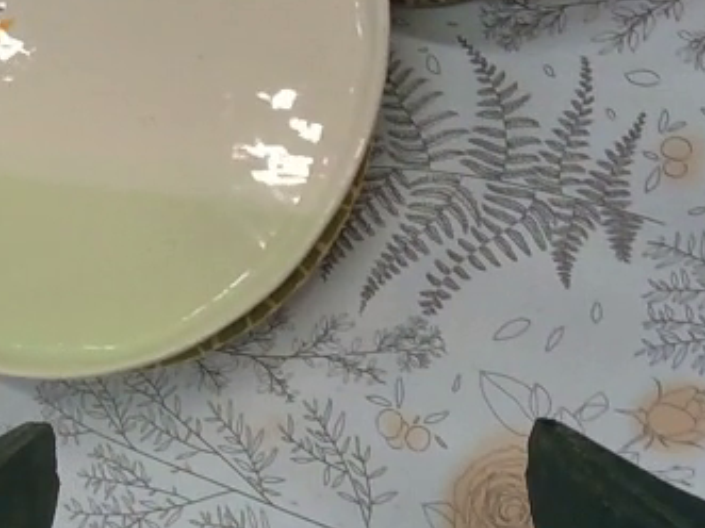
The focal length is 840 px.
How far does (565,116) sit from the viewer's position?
0.935 feet

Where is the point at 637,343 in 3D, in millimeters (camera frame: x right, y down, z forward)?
(86, 25, 259)

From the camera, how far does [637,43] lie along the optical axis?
28.5 centimetres

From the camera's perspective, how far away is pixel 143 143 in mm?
265

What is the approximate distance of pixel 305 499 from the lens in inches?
10.77

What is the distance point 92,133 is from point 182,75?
0.035 metres

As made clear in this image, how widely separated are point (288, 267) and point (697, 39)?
15.1 cm

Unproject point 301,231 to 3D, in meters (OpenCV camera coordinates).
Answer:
(-0.015, -0.009, 0.249)

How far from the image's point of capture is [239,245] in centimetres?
25.3

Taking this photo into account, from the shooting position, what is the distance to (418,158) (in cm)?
29.5

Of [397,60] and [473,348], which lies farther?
[397,60]

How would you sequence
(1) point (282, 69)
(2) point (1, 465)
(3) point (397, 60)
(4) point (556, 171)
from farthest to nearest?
(3) point (397, 60) → (4) point (556, 171) → (1) point (282, 69) → (2) point (1, 465)

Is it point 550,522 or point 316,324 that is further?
point 316,324

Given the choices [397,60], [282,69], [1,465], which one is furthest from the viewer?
[397,60]

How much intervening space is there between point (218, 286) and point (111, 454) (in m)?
0.091

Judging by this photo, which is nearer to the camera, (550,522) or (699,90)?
(550,522)

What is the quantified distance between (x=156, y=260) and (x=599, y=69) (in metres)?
0.157

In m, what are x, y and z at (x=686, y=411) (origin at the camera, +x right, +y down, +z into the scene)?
(0.098, 0.044, 0.250)

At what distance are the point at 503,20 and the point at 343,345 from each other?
0.126 m

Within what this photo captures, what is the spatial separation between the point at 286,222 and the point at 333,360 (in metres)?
0.057

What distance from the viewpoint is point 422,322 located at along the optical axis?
27.9 cm

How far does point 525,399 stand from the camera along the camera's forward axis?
10.37 inches

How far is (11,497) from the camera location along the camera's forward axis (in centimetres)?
12.0
